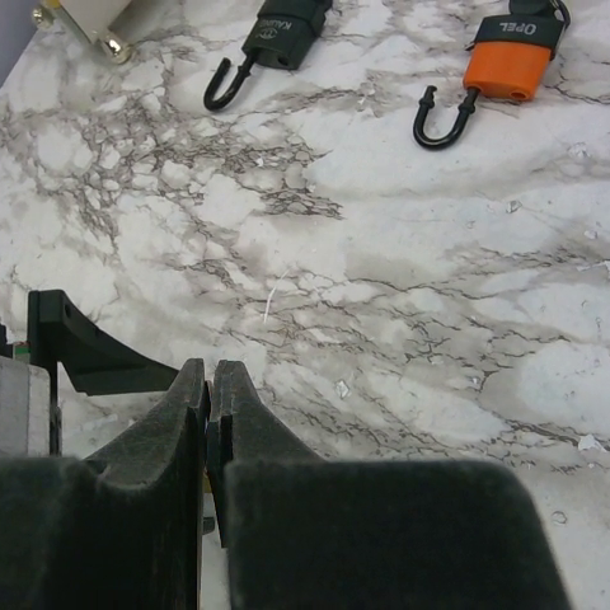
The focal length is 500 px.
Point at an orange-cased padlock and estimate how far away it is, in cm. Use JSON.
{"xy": [505, 70], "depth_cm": 29.5}
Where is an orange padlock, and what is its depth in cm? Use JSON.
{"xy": [516, 43], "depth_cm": 29.3}
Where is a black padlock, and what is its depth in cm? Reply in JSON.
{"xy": [287, 28], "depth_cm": 39.2}
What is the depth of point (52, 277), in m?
0.469
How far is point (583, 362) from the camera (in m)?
0.245
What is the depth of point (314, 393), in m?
0.307
